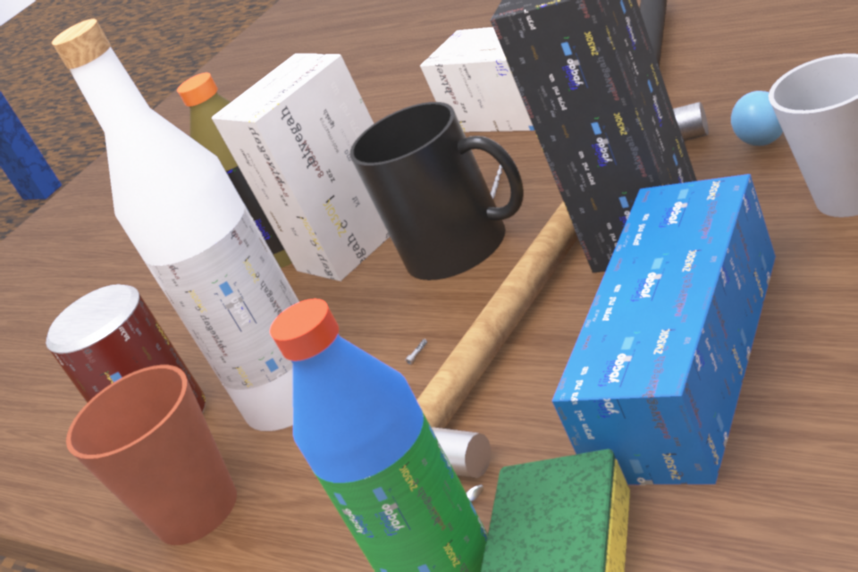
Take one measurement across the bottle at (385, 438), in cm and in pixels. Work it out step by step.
Real size ≈ 6.1 cm
Edge pixels: (316, 476), (425, 417)
Apparent size = √((425 − 316)² + (476 − 417)²) = 124 px
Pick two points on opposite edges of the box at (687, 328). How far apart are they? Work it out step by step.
Real size ≈ 9.9 cm
Edge pixels: (592, 303), (751, 345)
Apparent size = √((751 − 592)² + (345 − 303)²) = 164 px
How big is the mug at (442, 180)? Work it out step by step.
Real size ≈ 13.5 cm
Edge pixels: (406, 107), (483, 261)
Apparent size = √((483 − 406)² + (261 − 107)²) = 172 px
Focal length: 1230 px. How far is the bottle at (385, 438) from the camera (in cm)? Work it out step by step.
Depth = focal length × real size ÷ apparent size = 1230 × 6.1 ÷ 124 = 60.5 cm
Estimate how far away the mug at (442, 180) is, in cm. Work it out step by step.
Depth = focal length × real size ÷ apparent size = 1230 × 13.5 ÷ 172 = 96.5 cm
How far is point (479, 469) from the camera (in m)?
0.74
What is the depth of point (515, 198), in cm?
91.9
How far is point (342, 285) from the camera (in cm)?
100.0
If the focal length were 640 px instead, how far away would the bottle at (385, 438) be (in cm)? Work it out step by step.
Depth = focal length × real size ÷ apparent size = 640 × 6.1 ÷ 124 = 31.5 cm
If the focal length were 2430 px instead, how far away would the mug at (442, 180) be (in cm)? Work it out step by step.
Depth = focal length × real size ÷ apparent size = 2430 × 13.5 ÷ 172 = 190.7 cm
